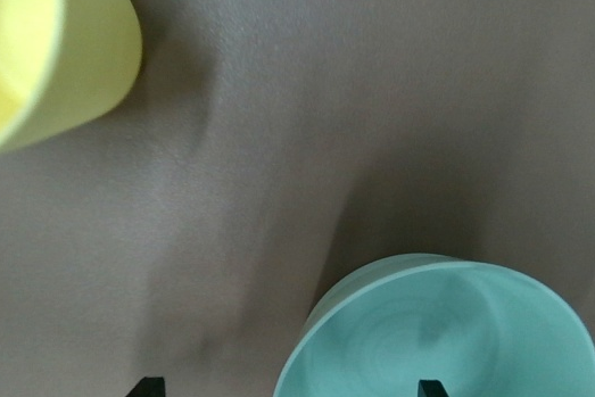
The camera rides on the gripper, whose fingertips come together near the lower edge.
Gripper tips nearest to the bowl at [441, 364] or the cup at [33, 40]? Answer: The bowl is nearer.
